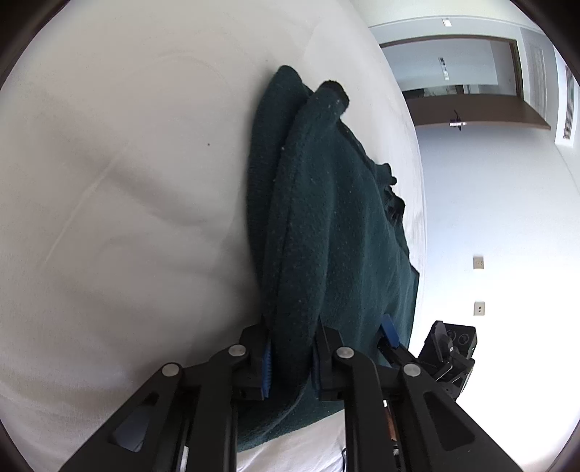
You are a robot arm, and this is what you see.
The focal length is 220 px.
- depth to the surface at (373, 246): 8.3 in
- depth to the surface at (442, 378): 8.1 in
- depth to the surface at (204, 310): 3.7 in
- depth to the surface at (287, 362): 3.9 in
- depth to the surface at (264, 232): 4.7 in
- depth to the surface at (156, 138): 2.9 in
